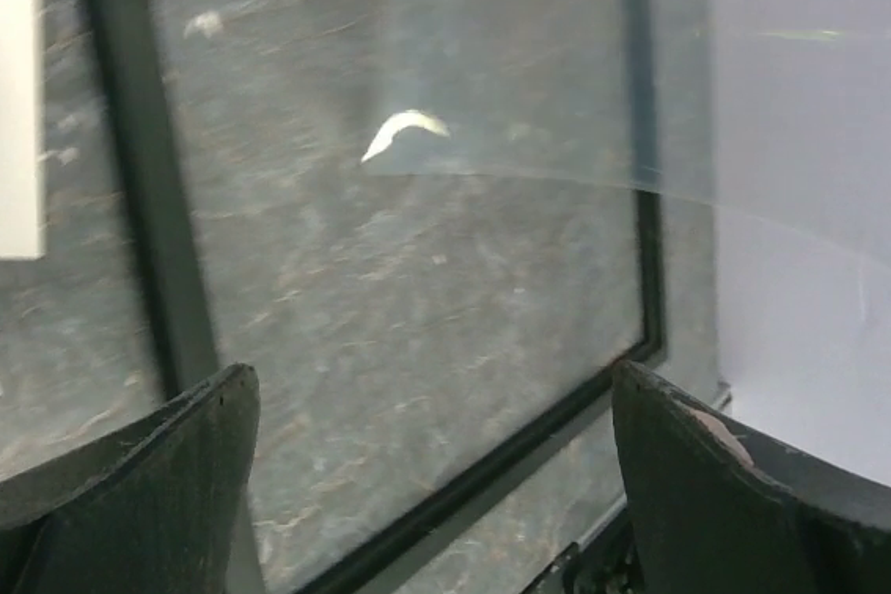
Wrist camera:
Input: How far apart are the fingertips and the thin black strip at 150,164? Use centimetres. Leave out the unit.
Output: 13
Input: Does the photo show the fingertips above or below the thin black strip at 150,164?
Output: below
